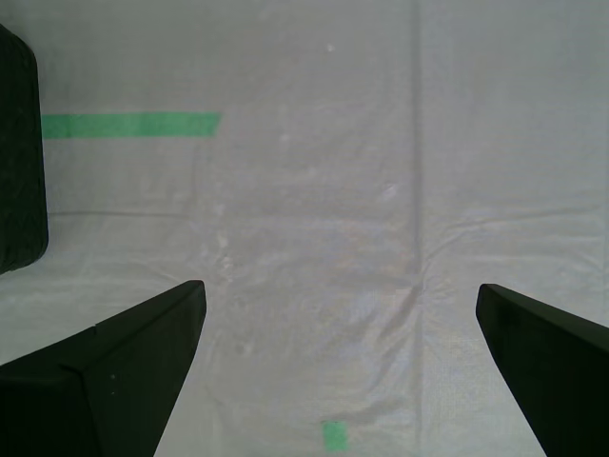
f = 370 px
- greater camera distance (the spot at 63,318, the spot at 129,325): The spot at 63,318
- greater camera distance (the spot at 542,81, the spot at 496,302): The spot at 542,81
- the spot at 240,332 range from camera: 12.0in
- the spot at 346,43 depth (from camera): 11.7in
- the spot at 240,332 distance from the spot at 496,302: 9.5in
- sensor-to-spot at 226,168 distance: 11.6in
